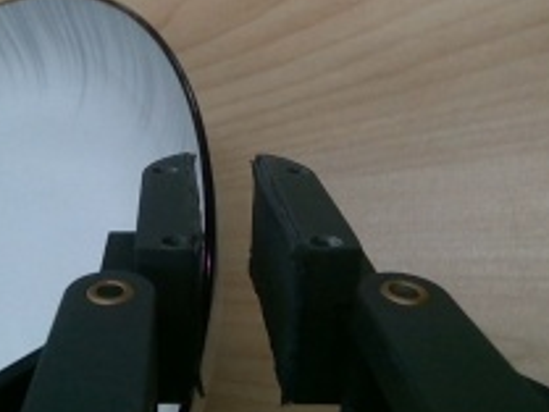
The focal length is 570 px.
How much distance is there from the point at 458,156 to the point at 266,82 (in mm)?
66

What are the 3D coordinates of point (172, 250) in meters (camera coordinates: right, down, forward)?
(-0.014, 0.006, 0.075)

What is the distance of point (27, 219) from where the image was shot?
0.558 ft

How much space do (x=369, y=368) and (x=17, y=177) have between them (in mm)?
143

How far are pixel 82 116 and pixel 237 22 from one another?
0.073 metres

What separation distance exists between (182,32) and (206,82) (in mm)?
27

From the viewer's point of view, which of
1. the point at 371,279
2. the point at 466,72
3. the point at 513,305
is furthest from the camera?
the point at 466,72

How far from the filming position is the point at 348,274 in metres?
0.078

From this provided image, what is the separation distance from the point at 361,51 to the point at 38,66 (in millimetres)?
104

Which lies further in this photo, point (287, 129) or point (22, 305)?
point (287, 129)

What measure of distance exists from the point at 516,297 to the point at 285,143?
77 mm

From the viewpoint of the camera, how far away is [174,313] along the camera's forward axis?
7.6cm

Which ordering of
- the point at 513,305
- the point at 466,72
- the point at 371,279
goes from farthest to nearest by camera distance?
the point at 466,72, the point at 513,305, the point at 371,279

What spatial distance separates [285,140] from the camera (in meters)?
0.185

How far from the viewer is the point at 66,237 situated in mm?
163

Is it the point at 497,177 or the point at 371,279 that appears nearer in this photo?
the point at 371,279

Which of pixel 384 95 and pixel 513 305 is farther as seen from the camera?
pixel 384 95

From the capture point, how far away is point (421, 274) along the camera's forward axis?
15.9cm

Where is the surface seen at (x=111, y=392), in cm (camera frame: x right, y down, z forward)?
(-1.6, 1.8, 5.5)

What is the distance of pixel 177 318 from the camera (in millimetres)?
76

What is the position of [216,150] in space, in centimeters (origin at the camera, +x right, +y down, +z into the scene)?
(-2.0, -1.9, 19.1)

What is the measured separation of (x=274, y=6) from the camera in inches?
8.11

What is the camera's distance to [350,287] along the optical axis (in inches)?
3.09
